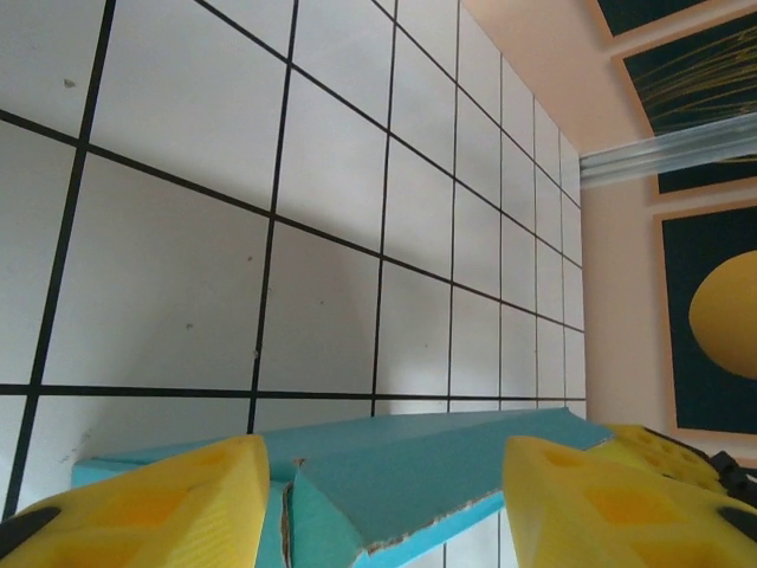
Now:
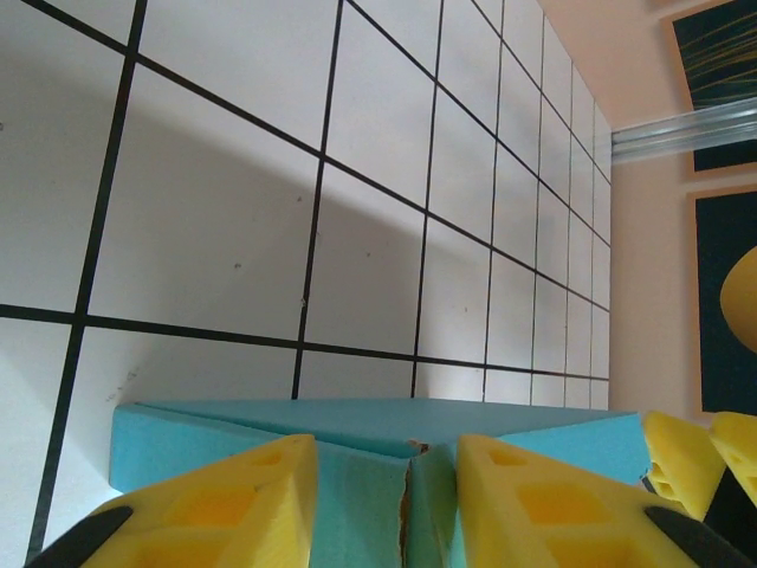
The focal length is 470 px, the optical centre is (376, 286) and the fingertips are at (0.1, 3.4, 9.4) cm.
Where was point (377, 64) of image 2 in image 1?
[327, 123]
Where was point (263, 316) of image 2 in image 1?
[215, 370]
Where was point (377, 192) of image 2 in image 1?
[330, 243]
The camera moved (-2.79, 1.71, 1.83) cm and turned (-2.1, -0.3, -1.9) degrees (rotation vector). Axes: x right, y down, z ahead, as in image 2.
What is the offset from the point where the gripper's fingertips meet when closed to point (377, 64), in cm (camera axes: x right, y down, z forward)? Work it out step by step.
In image 1: (327, 123)
Lens distortion: small
Corrected for the turn = (327, 123) rotated by (2.1, 0.3, 1.9) degrees = (335, 102)
Parallax in x = 335 - 377 = -42 px
Pixels from centre = 335 - 376 = -41 px
Depth = (focal length * move right - pixels from centre * move ahead) / parallax = (470 * (-2.79) - (-41) * 1.83) / (-42) = (-1311.3 - (-75.03)) / (-42) = -1236.27 / (-42) = 29.4 cm
Right of the camera: about 0.1 cm
Down from the camera: about -14.1 cm
Offset = (right, down, depth) - fingertips = (0.1, -14.1, 29.4) - (0.1, 3.4, 9.4) = (0.0, -17.5, 20.0) cm
Between the fingers? no
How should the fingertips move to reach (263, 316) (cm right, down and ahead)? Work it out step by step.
In image 1: (215, 370)
Lens distortion: small
Corrected for the turn = (215, 370) rotated by (2.1, 0.3, 1.9) degrees = (216, 347)
Parallax in x = 216 - 263 = -47 px
Pixels from centre = 216 - 376 = -160 px
Depth = (focal length * move right - pixels from centre * move ahead) / parallax = (470 * (-2.79) - (-160) * 1.83) / (-47) = (-1311.3 - (-292.8)) / (-47) = -1018.5 / (-47) = 21.7 cm
Right of the camera = (x - centre x) * depth / focal length = (263 - 376) * 21.7 / 470 = -5.2 cm
Down from the camera = (y - centre y) * depth / focal length = (316 - 286) * 21.7 / 470 = 1.4 cm
Offset = (right, down, depth) - fingertips = (-5.2, 1.4, 21.7) - (0.1, 3.4, 9.4) = (-5.3, -2.0, 12.3) cm
Between the fingers? no
